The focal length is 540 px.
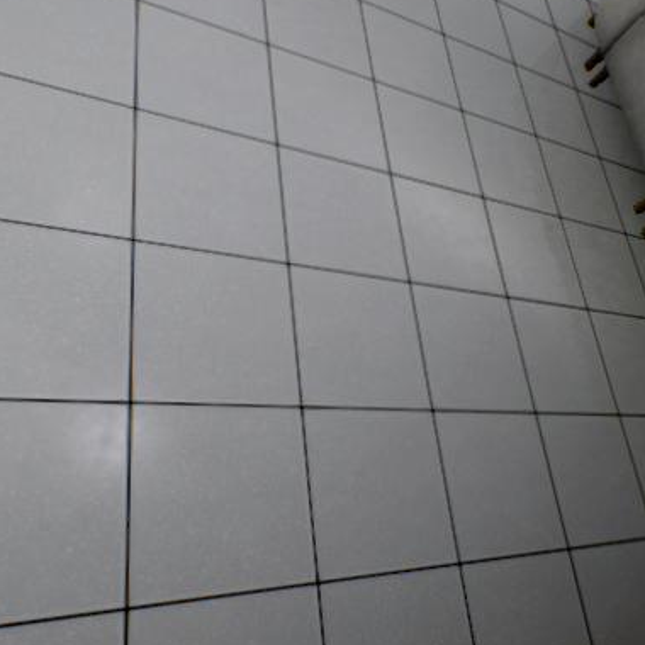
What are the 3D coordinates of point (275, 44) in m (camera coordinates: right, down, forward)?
(-0.19, -1.11, 2.27)

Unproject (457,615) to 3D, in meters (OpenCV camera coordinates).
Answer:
(0.41, 0.89, 1.60)

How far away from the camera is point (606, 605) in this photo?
6.15ft

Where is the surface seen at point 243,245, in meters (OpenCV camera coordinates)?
(-0.26, -0.25, 1.80)

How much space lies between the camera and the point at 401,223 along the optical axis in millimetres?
2186

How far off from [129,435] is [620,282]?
2.45 metres

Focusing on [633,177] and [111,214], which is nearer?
[111,214]

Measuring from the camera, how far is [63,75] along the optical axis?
1755 millimetres

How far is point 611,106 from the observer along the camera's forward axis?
3.48 metres

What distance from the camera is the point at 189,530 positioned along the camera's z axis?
4.47 feet

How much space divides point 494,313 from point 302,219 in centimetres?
88

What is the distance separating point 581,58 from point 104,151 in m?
3.16

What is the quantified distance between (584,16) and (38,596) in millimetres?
4481

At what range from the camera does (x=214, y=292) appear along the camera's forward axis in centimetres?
168

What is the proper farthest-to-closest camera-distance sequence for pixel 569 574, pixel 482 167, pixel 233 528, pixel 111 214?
pixel 482 167 > pixel 569 574 > pixel 111 214 > pixel 233 528

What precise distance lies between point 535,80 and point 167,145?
230 cm

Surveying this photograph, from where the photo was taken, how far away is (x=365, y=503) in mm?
1618

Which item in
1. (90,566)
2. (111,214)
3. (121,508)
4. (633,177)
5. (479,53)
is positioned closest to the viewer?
(90,566)

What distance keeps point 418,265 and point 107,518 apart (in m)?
1.41

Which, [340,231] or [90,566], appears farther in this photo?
[340,231]

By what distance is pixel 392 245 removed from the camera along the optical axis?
2.11 metres

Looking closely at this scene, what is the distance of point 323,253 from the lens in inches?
76.4

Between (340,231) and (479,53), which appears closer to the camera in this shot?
(340,231)
